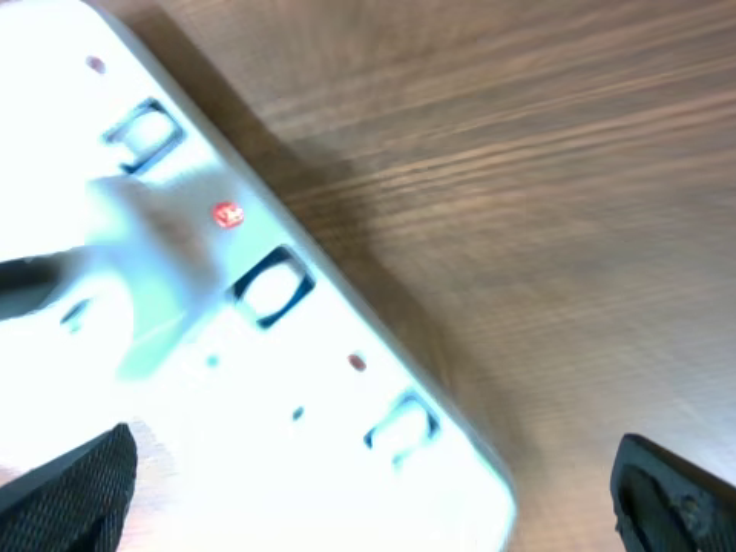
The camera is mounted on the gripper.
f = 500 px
the point at column 712, row 92 z-depth ... 5.3 inches
nearer item, the point at column 664, row 483 vs the point at column 92, row 94 ... the point at column 664, row 483
the point at column 462, row 457 depth estimate ... 5.6 inches
